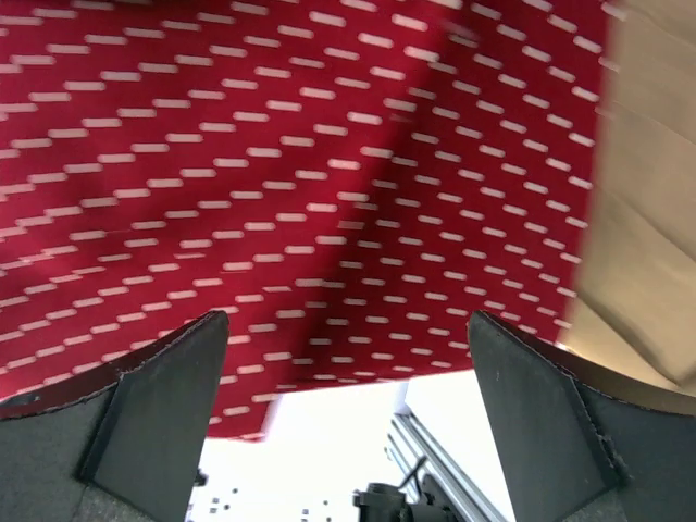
Find the depth of the spot at (42, 280). No need to be exact.
The spot at (42, 280) has a depth from the camera of 0.17 m.
Find the depth of the spot at (178, 343). No need to be exact.
The spot at (178, 343) has a depth from the camera of 0.11 m.
Find the depth of the spot at (61, 101). No need to be exact.
The spot at (61, 101) has a depth from the camera of 0.15 m.
Find the depth of the spot at (66, 94). No need to be exact.
The spot at (66, 94) has a depth from the camera of 0.15 m.
